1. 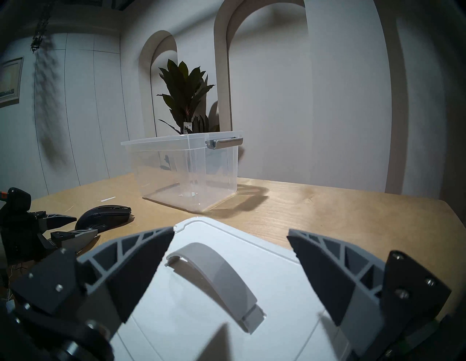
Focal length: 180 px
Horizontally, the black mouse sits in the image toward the left.
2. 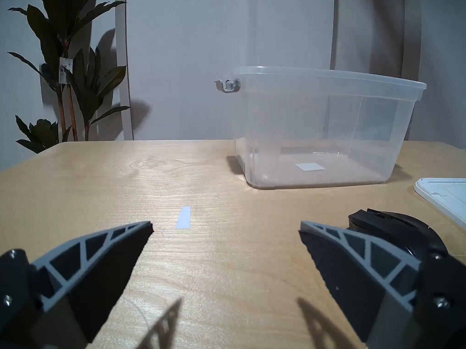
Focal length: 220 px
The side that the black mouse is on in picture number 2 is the right.
